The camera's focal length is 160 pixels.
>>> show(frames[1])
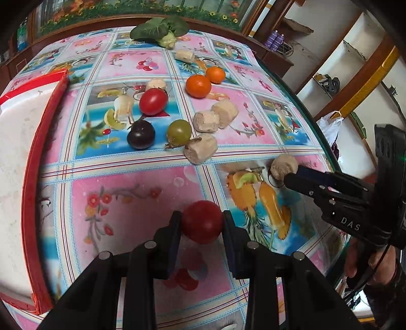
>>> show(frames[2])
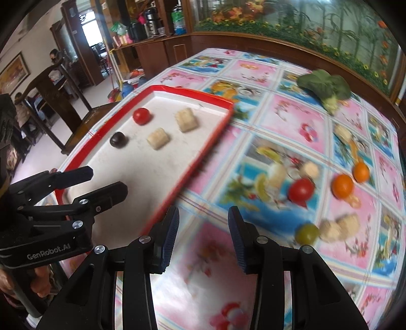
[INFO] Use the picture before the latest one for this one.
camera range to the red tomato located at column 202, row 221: 10.1 cm.
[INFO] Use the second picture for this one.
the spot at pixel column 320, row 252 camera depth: 12.5 cm.
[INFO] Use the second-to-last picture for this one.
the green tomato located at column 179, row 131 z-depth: 14.1 cm.
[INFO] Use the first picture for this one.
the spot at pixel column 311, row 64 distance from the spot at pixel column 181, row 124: 164.0 cm.
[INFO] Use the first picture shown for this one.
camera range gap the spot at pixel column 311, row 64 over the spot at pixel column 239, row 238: 81.8 cm.
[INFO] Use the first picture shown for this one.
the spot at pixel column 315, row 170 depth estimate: 15.7 cm.
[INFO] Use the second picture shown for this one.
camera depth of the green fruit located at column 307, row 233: 12.4 cm.
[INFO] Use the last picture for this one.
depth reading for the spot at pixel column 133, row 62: 154.2 cm.
